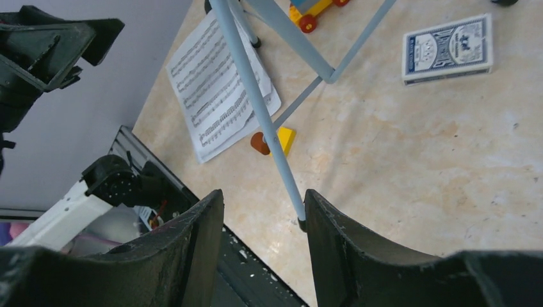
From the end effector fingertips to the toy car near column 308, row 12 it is 392 mm.
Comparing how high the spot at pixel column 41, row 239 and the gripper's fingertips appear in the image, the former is lower.
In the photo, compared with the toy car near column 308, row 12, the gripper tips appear lower.
